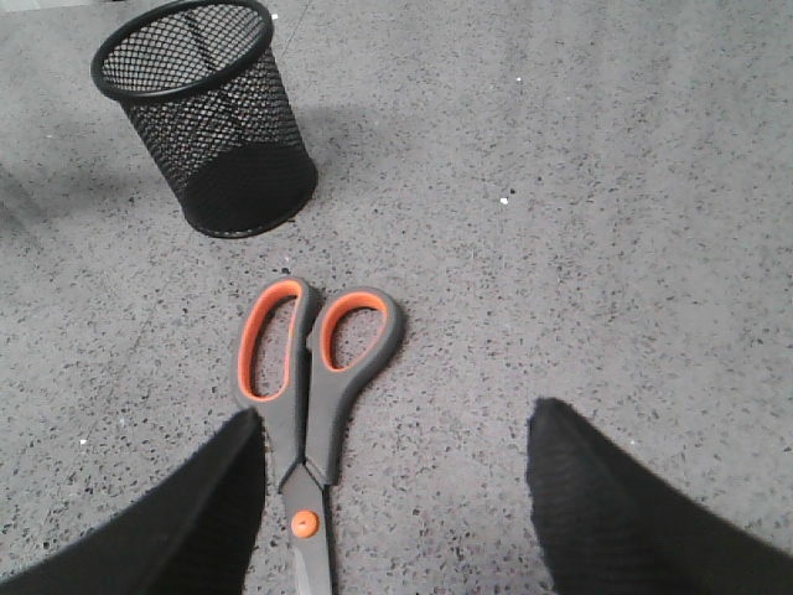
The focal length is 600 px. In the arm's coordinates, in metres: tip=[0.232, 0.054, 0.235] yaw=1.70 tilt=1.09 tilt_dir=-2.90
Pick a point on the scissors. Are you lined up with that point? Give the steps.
Scissors: pixel (304, 415)
Where the gripper would land if it went straight down: below the image
Error right in the image ≈ -0.065 m
Error up in the image ≈ 0.075 m
Image right, in the arm's axes = (cos(yaw), sin(yaw)) = (cos(1.70), sin(1.70)) = (-0.129, 0.992)
Image up, in the arm's axes = (-sin(yaw), cos(yaw)) = (-0.992, -0.129)
Move = error right × image right + error up × image up = -0.065 × (-0.129, 0.992) + 0.075 × (-0.992, -0.129) = (-0.066, -0.074) m
Goal = tip + move = (0.232, 0.054) + (-0.066, -0.074) = (0.166, -0.020) m
Length of the move = √((-0.066)² + (-0.074)²) = 0.099 m
Lined up (within 0.02 m)? 0.099 ≥ 0.02, so no
